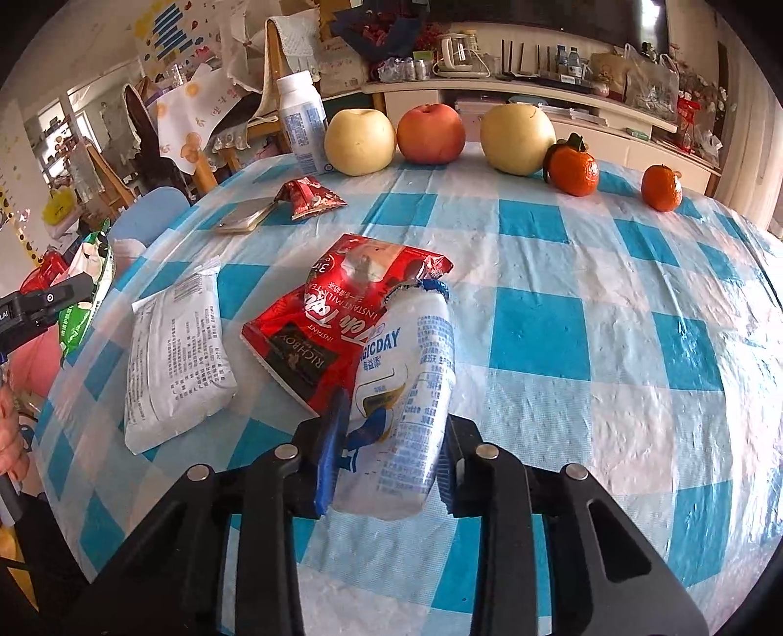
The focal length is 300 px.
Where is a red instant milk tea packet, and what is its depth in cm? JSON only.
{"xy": [308, 338], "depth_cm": 14.9}
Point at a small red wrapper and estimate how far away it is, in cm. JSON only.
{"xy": [308, 197], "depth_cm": 25.1}
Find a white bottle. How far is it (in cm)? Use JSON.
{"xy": [303, 115], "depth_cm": 27.1}
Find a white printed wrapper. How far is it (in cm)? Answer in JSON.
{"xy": [180, 378], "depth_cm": 14.2}
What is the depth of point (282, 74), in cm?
88.3
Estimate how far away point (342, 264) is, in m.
0.167
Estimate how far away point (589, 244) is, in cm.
18.5
